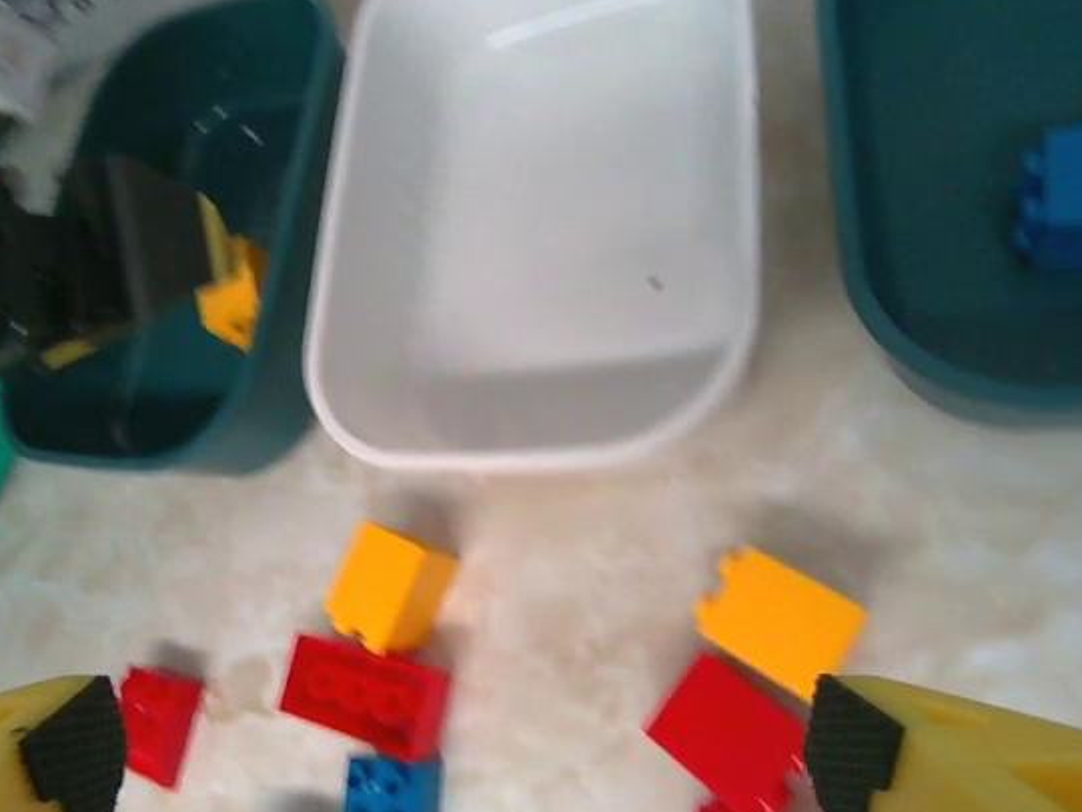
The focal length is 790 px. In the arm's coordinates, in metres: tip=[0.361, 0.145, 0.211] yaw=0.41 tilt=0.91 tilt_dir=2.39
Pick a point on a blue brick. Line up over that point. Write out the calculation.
Blue brick: at (1062, 191)
Spot straight below the gripper: (722, 712)
Offset right in the picture ≈ 0.116 m
Offset up in the picture ≈ 0.142 m
Picture right, in the arm's axes = (cos(yaw), sin(yaw)) = (cos(0.41), sin(0.41)) = (0.917, 0.399)
Picture up, in the arm's axes = (-sin(yaw), cos(yaw)) = (-0.399, 0.917)
Move = offset right * picture right + offset up * picture up = 0.116 * (0.917, 0.399) + 0.142 * (-0.399, 0.917) = (0.050, 0.176) m
Target = tip + move = (0.361, 0.145) + (0.050, 0.176) = (0.411, 0.321) m
Length of the move = sqrt(0.050^2 + 0.176^2) = 0.183 m
Lined up before moving (within 0.02 m)? 0.183 >= 0.02, so no
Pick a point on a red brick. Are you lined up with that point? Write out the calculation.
Red brick: at (365, 694)
Spot straight below the gripper: (722, 712)
Offset right in the picture ≈ -0.133 m
Offset up in the picture ≈ 0.008 m
Picture right, in the arm's axes = (cos(yaw), sin(yaw)) = (cos(0.41), sin(0.41)) = (0.917, 0.399)
Picture up, in the arm's axes = (-sin(yaw), cos(yaw)) = (-0.399, 0.917)
Move = offset right * picture right + offset up * picture up = -0.133 * (0.917, 0.399) + 0.008 * (-0.399, 0.917) = (-0.125, -0.046) m
Target = tip + move = (0.361, 0.145) + (-0.125, -0.046) = (0.236, 0.099) m
Length of the move = sqrt((-0.125)^2 + (-0.046)^2) = 0.133 m
Lined up (within 0.02 m)? 0.133 >= 0.02, so no
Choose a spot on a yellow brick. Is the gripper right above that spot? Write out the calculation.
Yellow brick: at (393, 582)
Spot straight below the gripper: (722, 712)
Offset right in the picture ≈ -0.114 m
Offset up in the picture ≈ 0.047 m
Picture right, in the arm's axes = (cos(yaw), sin(yaw)) = (cos(0.41), sin(0.41)) = (0.917, 0.399)
Picture up, in the arm's axes = (-sin(yaw), cos(yaw)) = (-0.399, 0.917)
Move = offset right * picture right + offset up * picture up = -0.114 * (0.917, 0.399) + 0.047 * (-0.399, 0.917) = (-0.123, -0.002) m
Target = tip + move = (0.361, 0.145) + (-0.123, -0.002) = (0.238, 0.143) m
Length of the move = sqrt((-0.123)^2 + (-0.002)^2) = 0.123 m
Lined up (within 0.02 m)? 0.123 >= 0.02, so no
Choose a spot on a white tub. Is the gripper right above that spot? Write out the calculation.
White tub: at (544, 191)
Spot straight below the gripper: (722, 712)
Offset right in the picture ≈ -0.055 m
Offset up in the picture ≈ 0.219 m
Picture right, in the arm's axes = (cos(yaw), sin(yaw)) = (cos(0.41), sin(0.41)) = (0.917, 0.399)
Picture up, in the arm's axes = (-sin(yaw), cos(yaw)) = (-0.399, 0.917)
Move = offset right * picture right + offset up * picture up = -0.055 * (0.917, 0.399) + 0.219 * (-0.399, 0.917) = (-0.138, 0.179) m
Target = tip + move = (0.361, 0.145) + (-0.138, 0.179) = (0.223, 0.324) m
Length of the move = sqrt((-0.138)^2 + 0.179^2) = 0.226 m
Lined up (within 0.02 m)? 0.226 >= 0.02, so no
